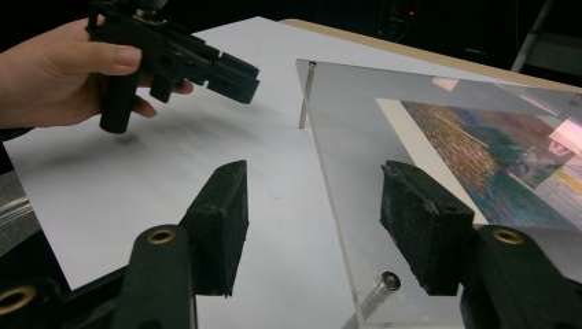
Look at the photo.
For the point at (264, 152) and the point at (463, 52), whose distance to the camera is larger? Use a full sentence.
Of the two, the point at (264, 152) and the point at (463, 52), the farther is the point at (463, 52).
Is it the point at (78, 144) or the point at (353, 215) that's closer to the camera? Use a full sentence.
In the comparison between the point at (78, 144) and the point at (353, 215), the closer to the camera is the point at (353, 215).
How far back from the lens is the point at (87, 280) (centimeters)? A rough figure will do. Use a full sentence.
From where the picture was taken, the point at (87, 280) is about 19 centimetres away.
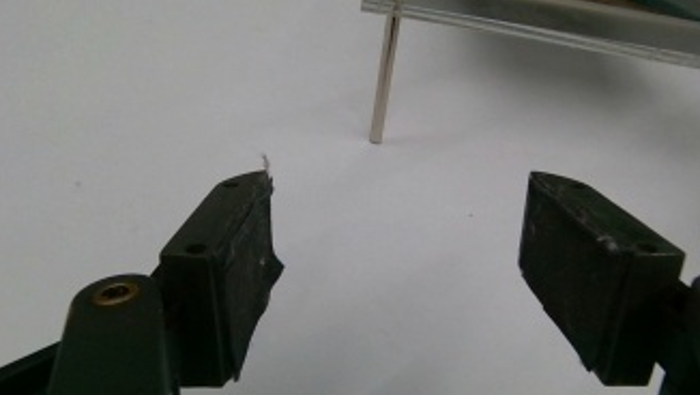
For the point at (18, 254) and the point at (209, 215), whose distance to the camera is larger? Use a full sentence.
Of the two, the point at (18, 254) and the point at (209, 215), the farther is the point at (18, 254).
Is it the point at (149, 318) or the point at (389, 366) that's closer to the camera? Use a full sentence.
In the comparison between the point at (149, 318) and the point at (389, 366), the closer to the camera is the point at (149, 318).
How far back from the lens is the point at (177, 187) (centimeters)? A rough figure will do. Use a full sentence.
From where the picture was taken, the point at (177, 187) is about 20 centimetres away.
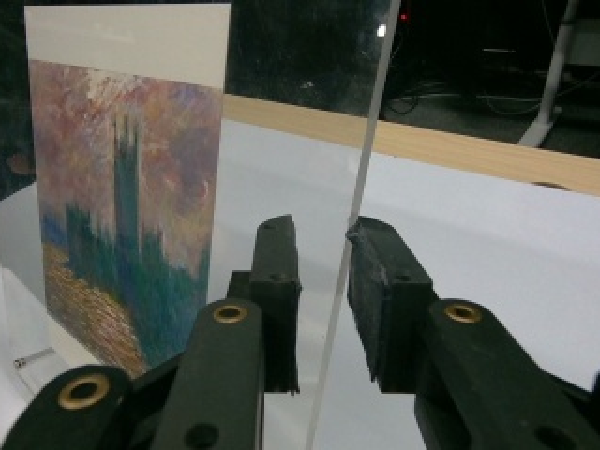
For the point at (475, 75) and the point at (340, 428), whose distance to the camera is larger? Use a full sentence.
Of the two, the point at (475, 75) and the point at (340, 428), the farther is the point at (475, 75).
Is it the point at (445, 119) or the point at (274, 152) that's closer to the camera? Use a full sentence.
In the comparison between the point at (445, 119) and the point at (274, 152), the closer to the camera is the point at (274, 152).
How far back from the lens is the point at (544, 340) (centimeters)? A rough figure will do. Use a full sentence.
From where the picture was taken, the point at (544, 340) is about 27 centimetres away.
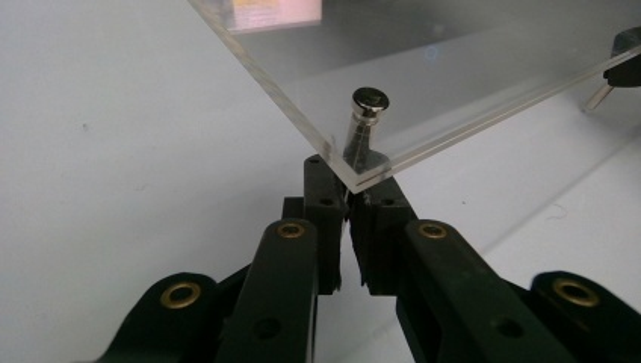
For the point at (218, 316) and the point at (62, 21), whose distance to the camera is larger? Use a full sentence.
Of the two, the point at (218, 316) and the point at (62, 21), the farther is the point at (62, 21).
Is it the point at (433, 266) or the point at (493, 159) that's closer to the camera? Use a full sentence.
In the comparison between the point at (433, 266) and the point at (493, 159), the closer to the camera is the point at (433, 266).
How far back from the lens is the point at (156, 120) (centimeters)? A rough figure will do. Use a full sentence.
From where the picture was taken, the point at (156, 120) is about 14 centimetres away.
